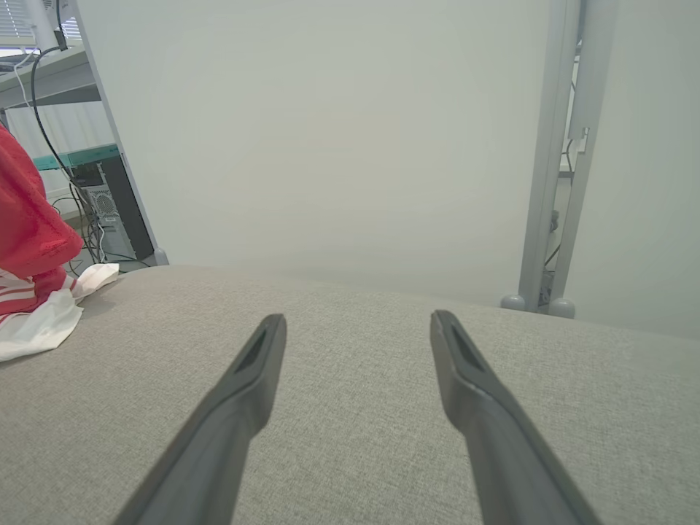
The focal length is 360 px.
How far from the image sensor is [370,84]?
59.5cm

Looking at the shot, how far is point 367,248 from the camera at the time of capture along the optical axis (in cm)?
70.4

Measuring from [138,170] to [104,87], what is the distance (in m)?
0.198

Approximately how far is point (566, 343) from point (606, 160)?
13.32 inches

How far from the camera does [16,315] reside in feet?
1.195

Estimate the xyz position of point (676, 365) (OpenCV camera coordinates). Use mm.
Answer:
(235, 74, 243)

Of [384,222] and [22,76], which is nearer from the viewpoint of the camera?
[384,222]

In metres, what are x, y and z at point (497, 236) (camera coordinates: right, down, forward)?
(0.239, -0.042, 0.583)

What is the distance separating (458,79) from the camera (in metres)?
0.535

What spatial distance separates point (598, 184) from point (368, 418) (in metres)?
0.487

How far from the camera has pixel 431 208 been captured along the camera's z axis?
61.8 cm

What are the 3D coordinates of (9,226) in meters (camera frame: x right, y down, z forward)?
(-0.336, -0.036, 0.349)

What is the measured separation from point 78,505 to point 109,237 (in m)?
1.603

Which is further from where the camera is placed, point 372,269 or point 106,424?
point 372,269

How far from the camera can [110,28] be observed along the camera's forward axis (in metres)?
0.808

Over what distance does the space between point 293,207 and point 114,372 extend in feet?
1.691

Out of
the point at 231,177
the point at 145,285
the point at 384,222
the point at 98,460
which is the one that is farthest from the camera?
the point at 231,177

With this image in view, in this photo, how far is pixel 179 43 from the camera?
739mm

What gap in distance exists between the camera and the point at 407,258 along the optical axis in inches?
26.47

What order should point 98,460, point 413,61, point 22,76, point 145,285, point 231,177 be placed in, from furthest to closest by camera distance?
point 22,76, point 231,177, point 413,61, point 145,285, point 98,460

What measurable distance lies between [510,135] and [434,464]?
49.0 cm

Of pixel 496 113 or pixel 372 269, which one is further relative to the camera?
pixel 372 269

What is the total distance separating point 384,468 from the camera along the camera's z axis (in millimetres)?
181
